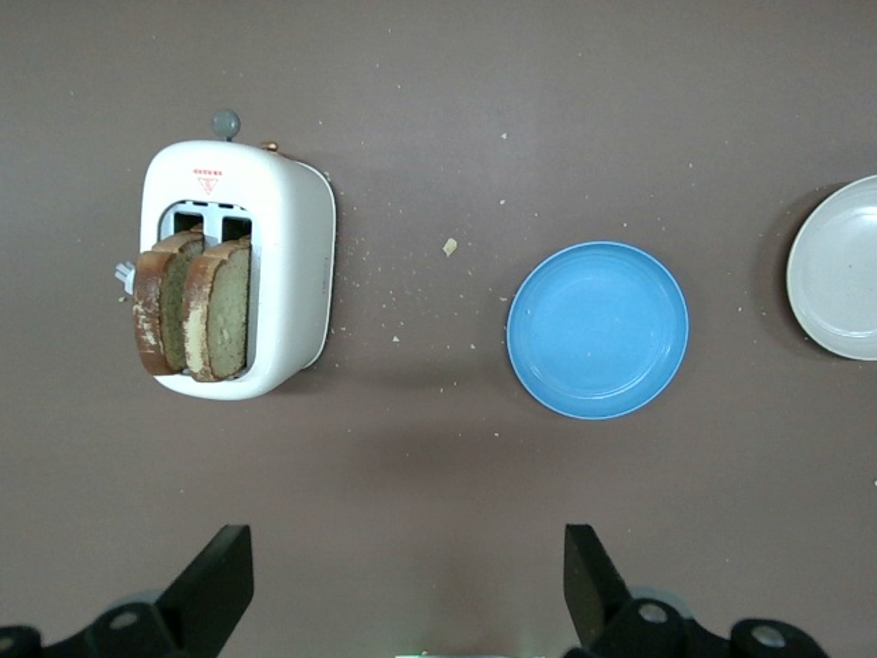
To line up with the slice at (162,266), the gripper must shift left.
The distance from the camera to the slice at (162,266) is 39 cm.
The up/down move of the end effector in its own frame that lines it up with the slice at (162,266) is 9 cm up.
